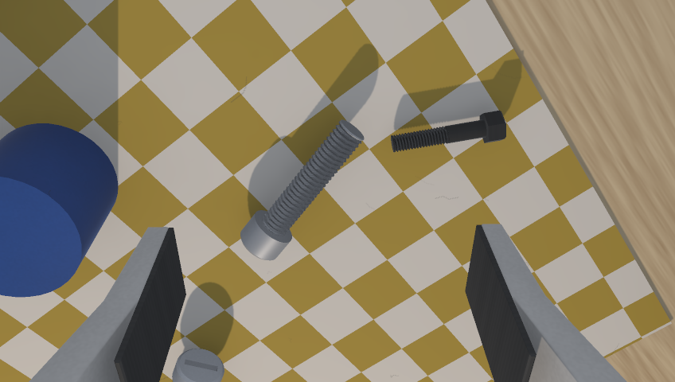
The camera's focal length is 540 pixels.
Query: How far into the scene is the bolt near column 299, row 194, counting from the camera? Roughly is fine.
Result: Close to 18 centimetres.
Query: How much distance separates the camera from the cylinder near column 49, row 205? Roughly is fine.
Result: 15 centimetres.
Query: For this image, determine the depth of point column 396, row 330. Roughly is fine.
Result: I'd say 22 centimetres.
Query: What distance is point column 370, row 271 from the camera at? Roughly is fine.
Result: The camera is 21 centimetres from point column 370, row 271.
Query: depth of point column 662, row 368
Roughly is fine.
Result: About 25 centimetres.
